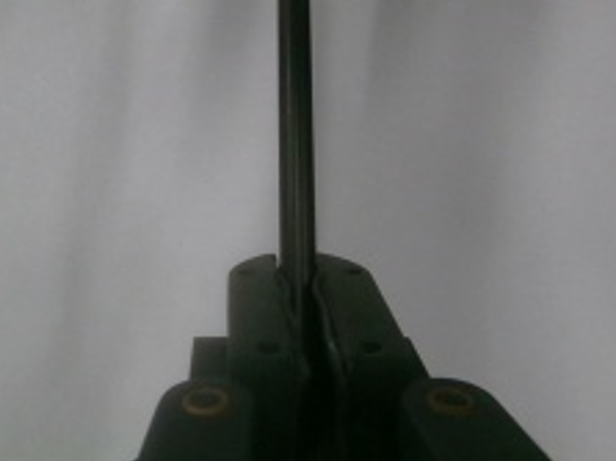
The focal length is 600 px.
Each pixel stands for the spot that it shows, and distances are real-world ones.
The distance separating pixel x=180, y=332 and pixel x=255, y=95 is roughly 7 centimeters.
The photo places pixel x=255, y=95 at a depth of 18 centimeters.
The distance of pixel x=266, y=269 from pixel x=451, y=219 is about 8 centimeters.
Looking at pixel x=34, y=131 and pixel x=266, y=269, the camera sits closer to pixel x=266, y=269.
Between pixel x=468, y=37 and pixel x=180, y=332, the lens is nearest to pixel x=180, y=332.
